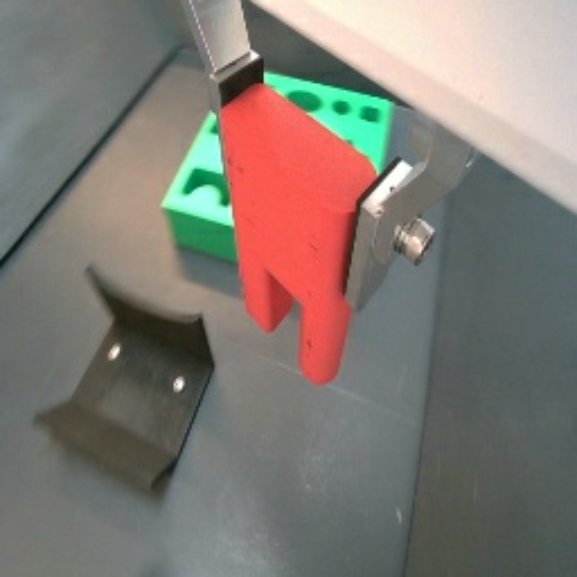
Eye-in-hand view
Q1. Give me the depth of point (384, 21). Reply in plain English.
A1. Point (384, 21) sits 72mm from the camera.

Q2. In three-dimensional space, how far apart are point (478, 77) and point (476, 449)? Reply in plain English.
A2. Point (478, 77) and point (476, 449) sit about 278mm from each other.

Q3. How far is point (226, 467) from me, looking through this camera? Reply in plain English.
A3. In camera coordinates, point (226, 467) has a depth of 319mm.

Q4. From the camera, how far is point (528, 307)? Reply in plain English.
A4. The estimated depth of point (528, 307) from the camera is 304mm.

